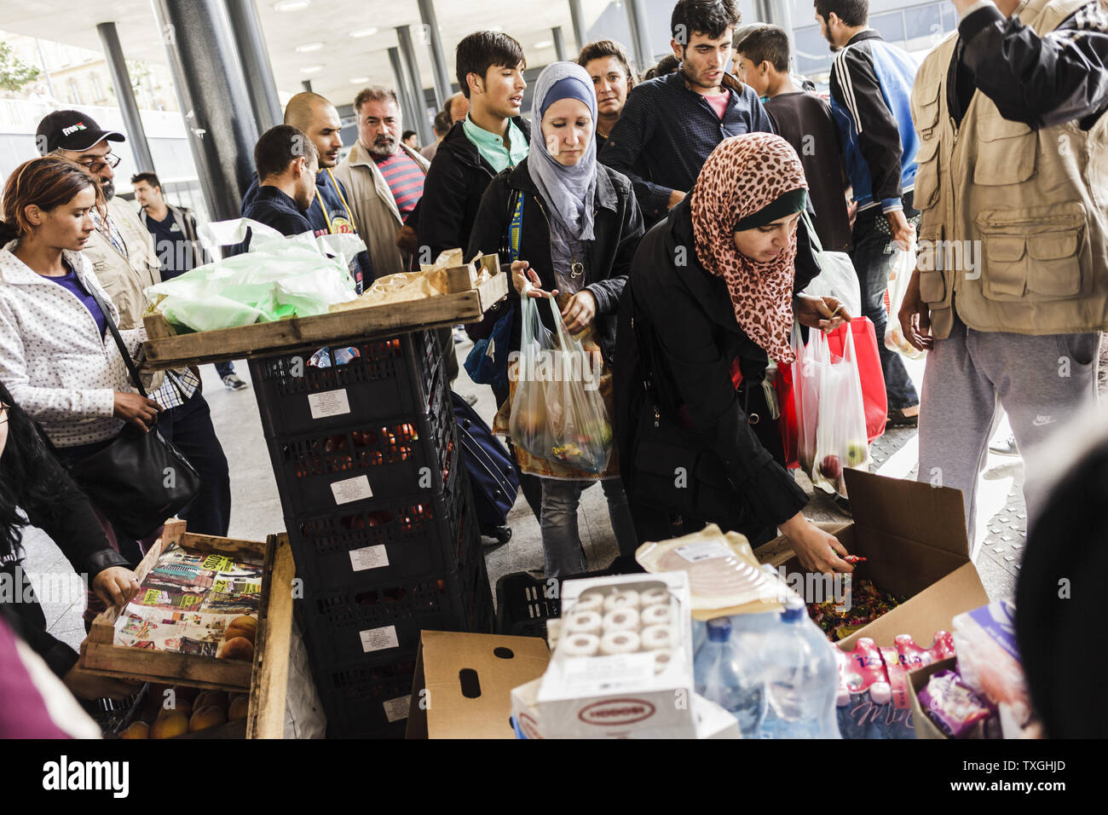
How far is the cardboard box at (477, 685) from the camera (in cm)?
166.9
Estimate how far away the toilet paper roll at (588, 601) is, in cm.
120.7
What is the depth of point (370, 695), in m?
2.061
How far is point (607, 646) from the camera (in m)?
1.021
